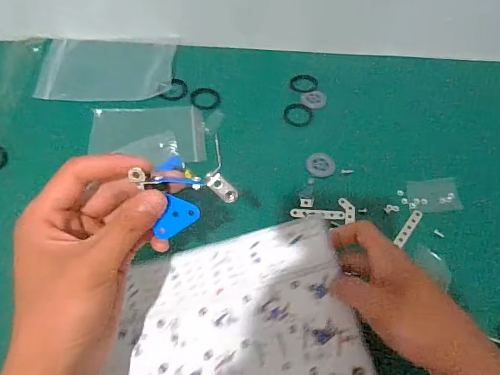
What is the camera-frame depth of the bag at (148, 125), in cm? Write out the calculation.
Opposite edges: (88, 138), (205, 134)
True size parallel to the image plane ≈ 13.6 cm
Size in pixels = √((205 − 88)² + (138 − 134)²) = 117 px
Focal length ≈ 390 px
Distance = focal length × true size ÷ size in pixels = 390 × 13.6 ÷ 117 = 45.3 cm
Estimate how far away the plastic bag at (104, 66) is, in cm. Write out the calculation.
Opposite edges: (40, 69), (171, 74)
True size parallel to the image plane ≈ 17.1 cm
Size in pixels = √((171 − 40)² + (74 − 69)²) = 131 px
Distance = focal length × true size ÷ size in pixels = 390 × 17.1 ÷ 131 = 50.9 cm
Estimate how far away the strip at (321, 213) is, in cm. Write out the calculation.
Opposite edges: (289, 213), (345, 216)
True size parallel to the image plane ≈ 6.0 cm
Size in pixels = √((345 − 289)² + (216 − 213)²) = 56 px
Distance = focal length × true size ÷ size in pixels = 390 × 6.0 ÷ 56 = 41.8 cm
